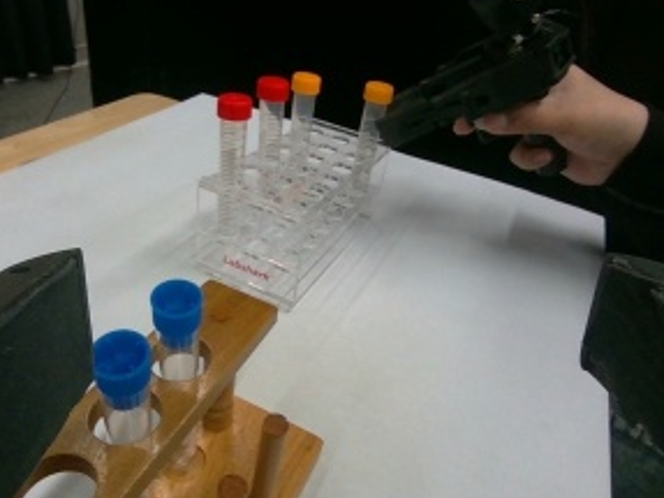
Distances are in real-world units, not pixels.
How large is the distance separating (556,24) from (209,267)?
0.288 metres

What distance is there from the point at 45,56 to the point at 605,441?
2663mm

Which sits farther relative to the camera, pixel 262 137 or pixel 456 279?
pixel 456 279

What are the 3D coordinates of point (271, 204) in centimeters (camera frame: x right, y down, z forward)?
(-3.8, -2.7, 31.0)

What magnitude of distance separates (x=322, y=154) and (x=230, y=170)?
95mm

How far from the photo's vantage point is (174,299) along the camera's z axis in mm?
155

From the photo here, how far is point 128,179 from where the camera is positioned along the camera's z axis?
44.7 cm

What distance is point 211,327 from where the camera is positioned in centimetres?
19.6

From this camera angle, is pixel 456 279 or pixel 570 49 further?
pixel 456 279

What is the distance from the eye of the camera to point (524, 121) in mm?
369

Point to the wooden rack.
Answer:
(193, 434)

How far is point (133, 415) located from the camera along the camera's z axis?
0.459 ft

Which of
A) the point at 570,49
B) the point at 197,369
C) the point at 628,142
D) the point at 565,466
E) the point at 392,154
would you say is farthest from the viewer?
the point at 392,154

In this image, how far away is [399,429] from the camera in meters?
0.276

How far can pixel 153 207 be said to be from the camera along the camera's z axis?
416mm

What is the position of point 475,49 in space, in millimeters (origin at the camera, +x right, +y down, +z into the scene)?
(109, -152, 394)

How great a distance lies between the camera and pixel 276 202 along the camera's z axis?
1.029 ft

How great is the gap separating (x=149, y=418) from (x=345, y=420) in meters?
0.145
